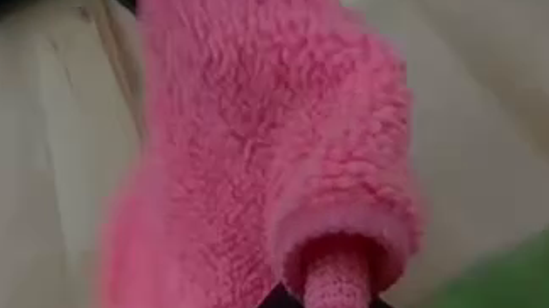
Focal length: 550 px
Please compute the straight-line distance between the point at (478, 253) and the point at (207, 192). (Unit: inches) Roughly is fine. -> 4 inches
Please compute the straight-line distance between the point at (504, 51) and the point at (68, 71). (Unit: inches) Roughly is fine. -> 9 inches
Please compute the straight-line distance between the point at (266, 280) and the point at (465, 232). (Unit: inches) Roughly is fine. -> 4 inches
